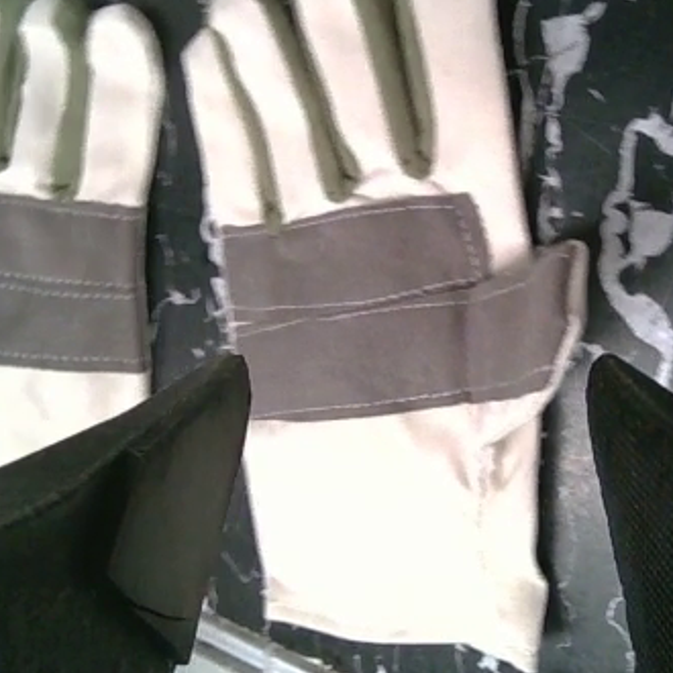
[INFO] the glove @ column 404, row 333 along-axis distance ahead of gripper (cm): 8
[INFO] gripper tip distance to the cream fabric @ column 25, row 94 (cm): 28
